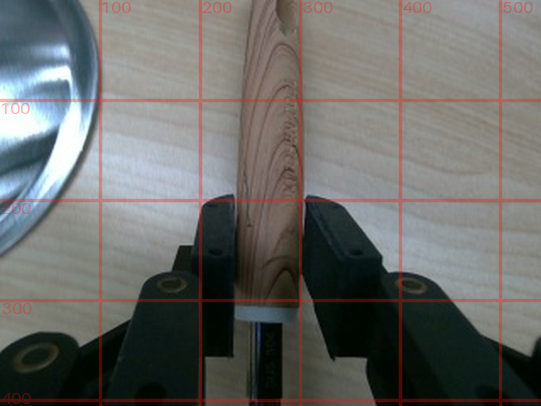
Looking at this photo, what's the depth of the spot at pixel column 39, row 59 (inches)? 5.0 inches
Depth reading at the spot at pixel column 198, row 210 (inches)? 5.0 inches
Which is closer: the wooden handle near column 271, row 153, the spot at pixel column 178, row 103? the wooden handle near column 271, row 153
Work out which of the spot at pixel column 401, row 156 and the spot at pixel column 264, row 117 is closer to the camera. the spot at pixel column 264, row 117
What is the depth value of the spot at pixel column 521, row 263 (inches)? 5.2 inches
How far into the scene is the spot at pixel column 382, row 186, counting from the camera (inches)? 5.2 inches
